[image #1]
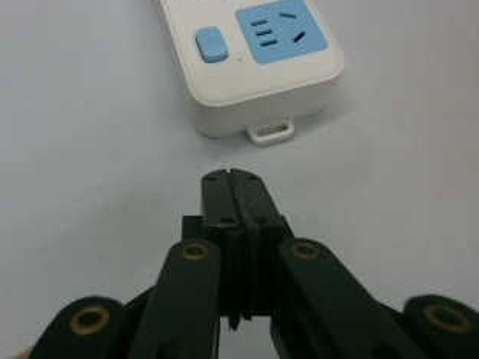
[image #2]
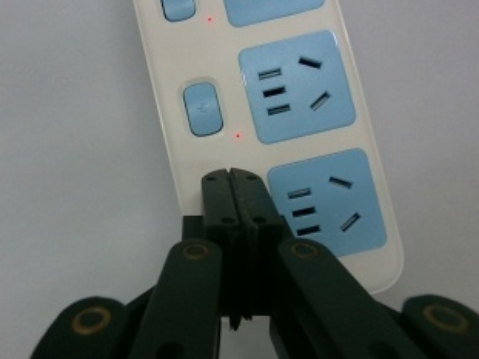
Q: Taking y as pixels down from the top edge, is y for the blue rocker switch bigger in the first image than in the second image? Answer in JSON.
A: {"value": "no"}
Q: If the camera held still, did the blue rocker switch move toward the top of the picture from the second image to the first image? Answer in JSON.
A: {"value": "yes"}
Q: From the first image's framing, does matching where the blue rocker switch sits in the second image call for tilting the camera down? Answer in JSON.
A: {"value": "no"}
